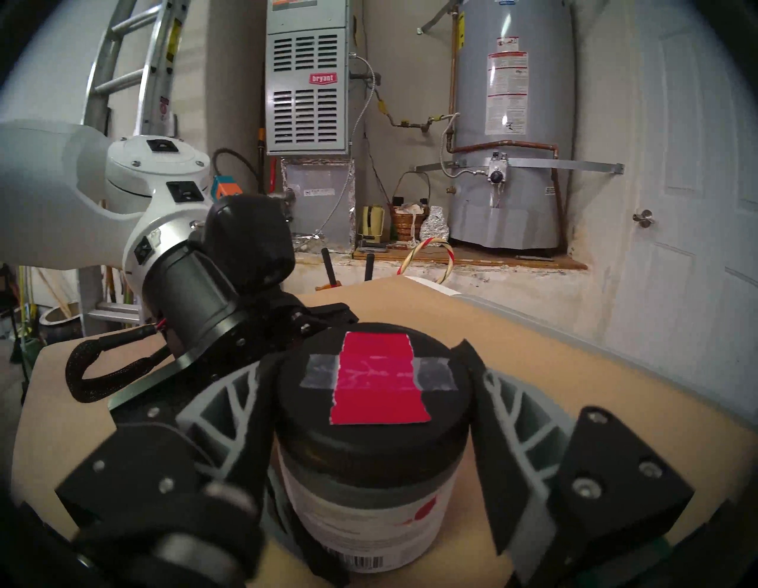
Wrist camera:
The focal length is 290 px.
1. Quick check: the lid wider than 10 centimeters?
No.
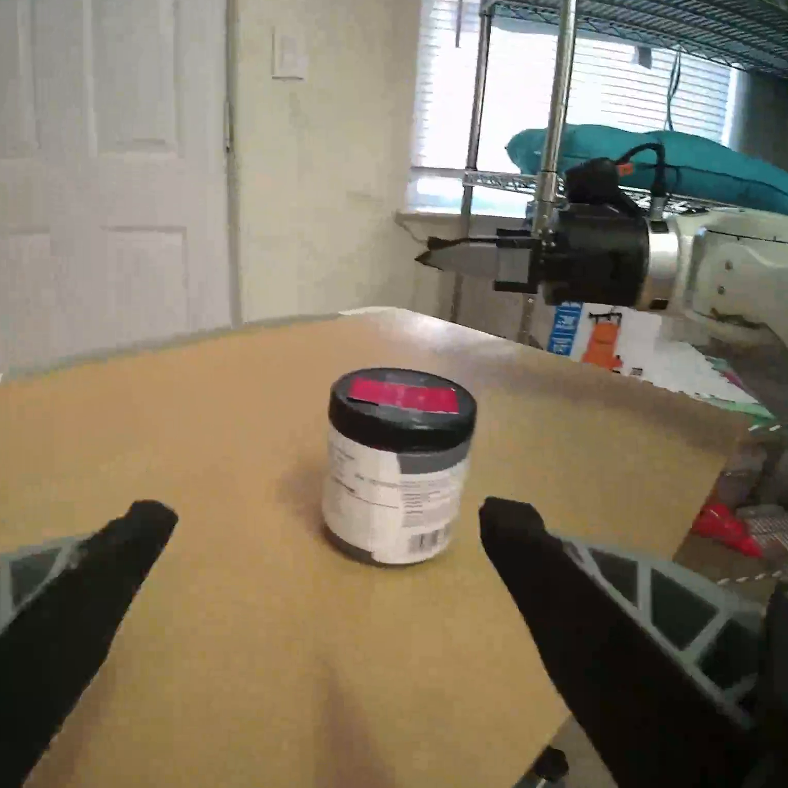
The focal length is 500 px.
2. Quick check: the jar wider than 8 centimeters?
No.
